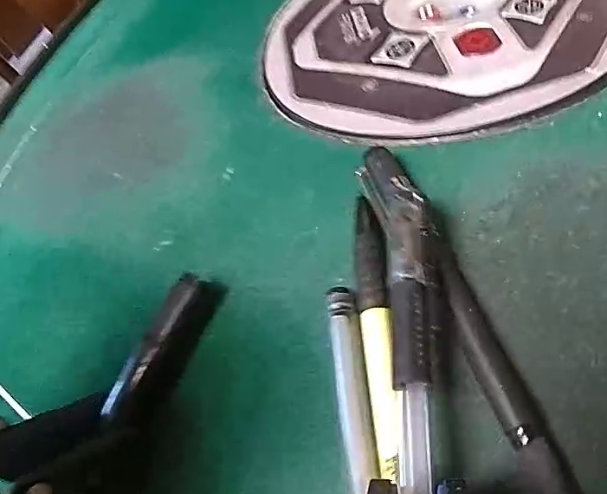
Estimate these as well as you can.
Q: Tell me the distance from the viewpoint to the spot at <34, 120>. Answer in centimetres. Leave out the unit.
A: 39.2
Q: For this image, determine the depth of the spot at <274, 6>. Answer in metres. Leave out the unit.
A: 0.301
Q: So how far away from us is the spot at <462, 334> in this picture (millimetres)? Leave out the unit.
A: 145
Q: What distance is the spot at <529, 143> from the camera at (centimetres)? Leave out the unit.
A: 17.4
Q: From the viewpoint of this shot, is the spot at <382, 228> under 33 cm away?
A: Yep.
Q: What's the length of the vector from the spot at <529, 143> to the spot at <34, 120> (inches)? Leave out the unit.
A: 14.9
